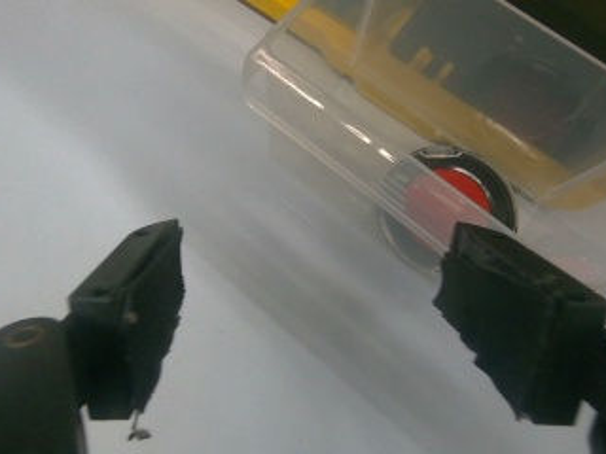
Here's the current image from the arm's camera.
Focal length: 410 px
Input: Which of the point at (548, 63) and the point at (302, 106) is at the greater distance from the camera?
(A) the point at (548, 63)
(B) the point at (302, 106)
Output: (A)
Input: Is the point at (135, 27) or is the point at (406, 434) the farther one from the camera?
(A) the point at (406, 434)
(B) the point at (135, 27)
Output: (B)
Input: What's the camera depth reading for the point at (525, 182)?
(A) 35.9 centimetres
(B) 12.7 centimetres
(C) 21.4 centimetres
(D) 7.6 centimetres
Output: (C)
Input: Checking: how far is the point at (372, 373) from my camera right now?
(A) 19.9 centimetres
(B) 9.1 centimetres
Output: (A)
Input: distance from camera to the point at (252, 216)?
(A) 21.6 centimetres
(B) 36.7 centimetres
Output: (A)
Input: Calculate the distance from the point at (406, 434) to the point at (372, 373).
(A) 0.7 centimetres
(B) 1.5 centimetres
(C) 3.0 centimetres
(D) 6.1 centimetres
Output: (C)
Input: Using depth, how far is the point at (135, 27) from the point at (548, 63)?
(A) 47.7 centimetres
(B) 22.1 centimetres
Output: (B)
